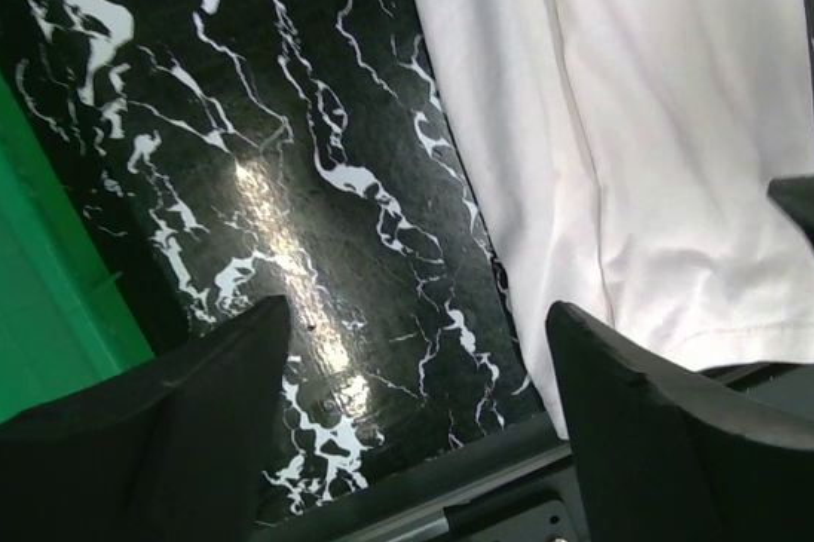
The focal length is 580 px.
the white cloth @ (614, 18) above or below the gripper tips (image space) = above
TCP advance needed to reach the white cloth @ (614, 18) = 7 inches
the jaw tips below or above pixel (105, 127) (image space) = below
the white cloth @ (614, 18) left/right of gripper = right
